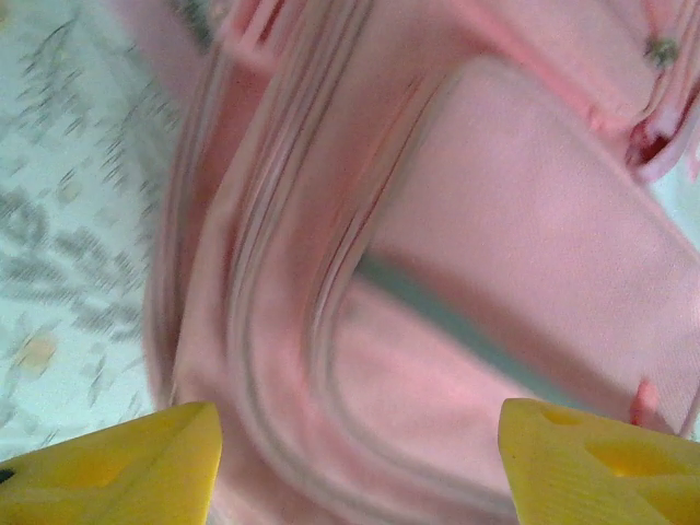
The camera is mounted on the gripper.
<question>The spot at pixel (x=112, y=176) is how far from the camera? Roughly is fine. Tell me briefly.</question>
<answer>The z-distance from the camera to the spot at pixel (x=112, y=176) is 19 cm.</answer>
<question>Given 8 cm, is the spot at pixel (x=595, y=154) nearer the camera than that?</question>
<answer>No.</answer>
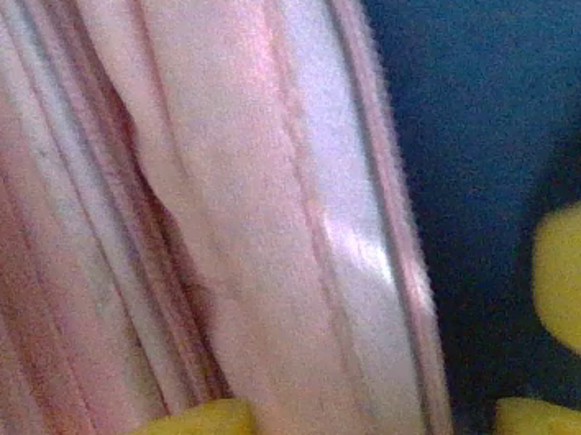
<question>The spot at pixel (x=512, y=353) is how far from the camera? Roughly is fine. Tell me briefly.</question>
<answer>The z-distance from the camera to the spot at pixel (x=512, y=353) is 9 cm.</answer>
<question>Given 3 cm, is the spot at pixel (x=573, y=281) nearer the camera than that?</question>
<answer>No.</answer>
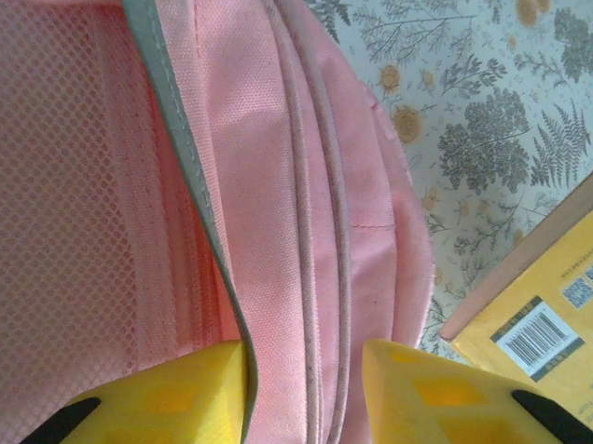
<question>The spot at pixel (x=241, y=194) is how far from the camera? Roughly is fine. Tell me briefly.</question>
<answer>The z-distance from the camera to the spot at pixel (x=241, y=194) is 10 cm.</answer>
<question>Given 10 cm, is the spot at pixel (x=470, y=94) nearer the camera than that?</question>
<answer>No.</answer>
